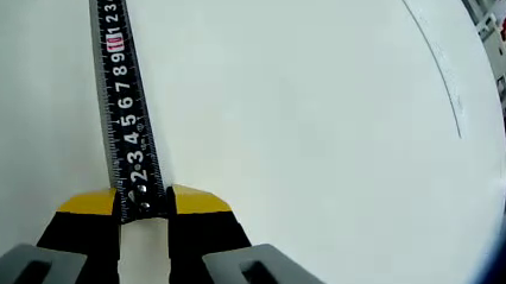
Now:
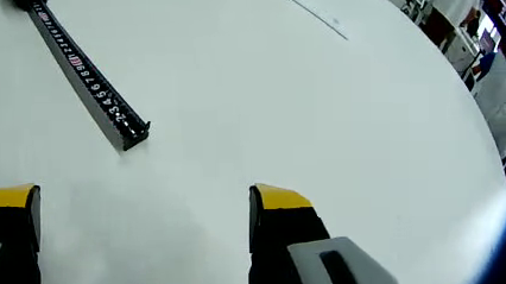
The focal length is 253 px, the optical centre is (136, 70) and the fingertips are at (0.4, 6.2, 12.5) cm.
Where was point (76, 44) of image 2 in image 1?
[127, 12]
